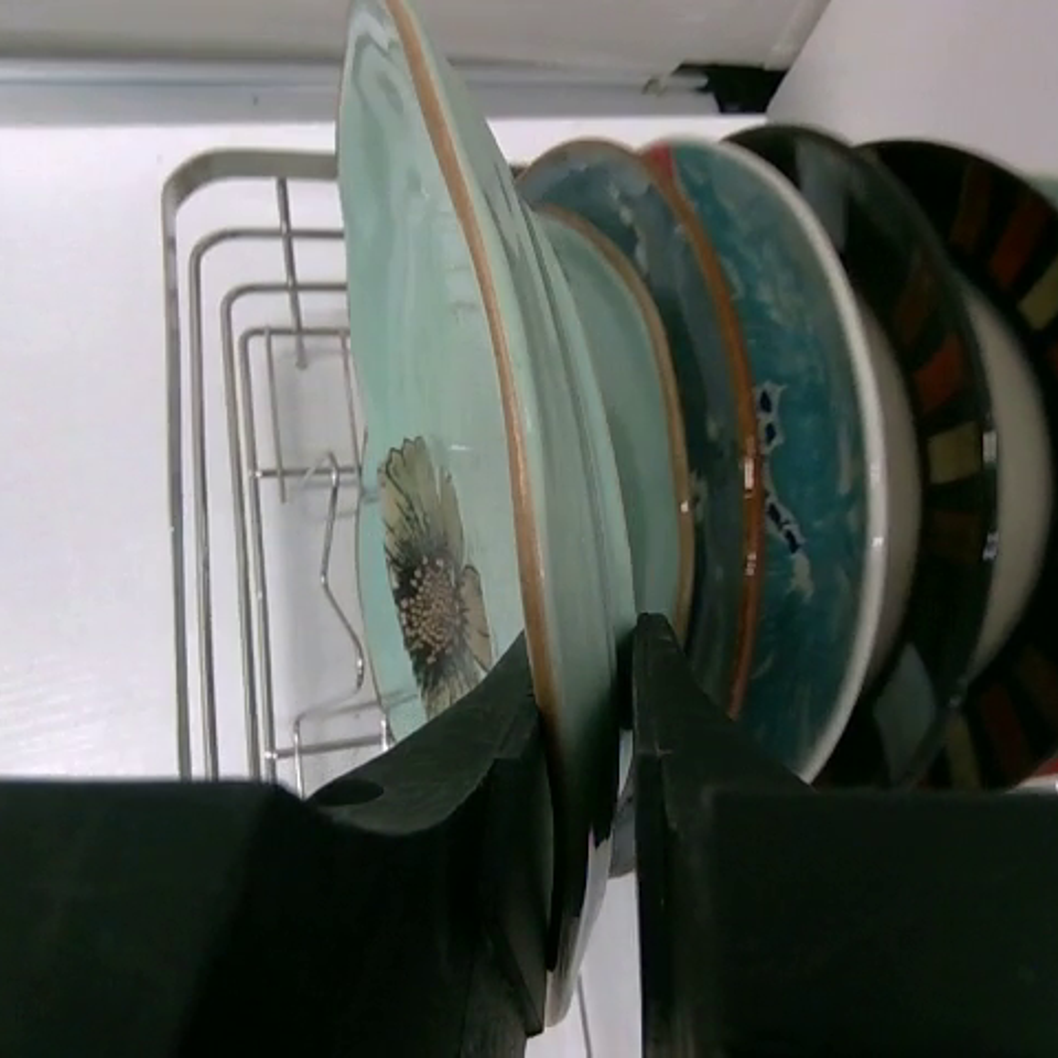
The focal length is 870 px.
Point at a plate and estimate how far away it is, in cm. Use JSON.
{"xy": [803, 336], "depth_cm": 21.3}
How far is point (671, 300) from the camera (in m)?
0.212
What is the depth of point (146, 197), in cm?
38.0
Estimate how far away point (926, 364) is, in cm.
20.9
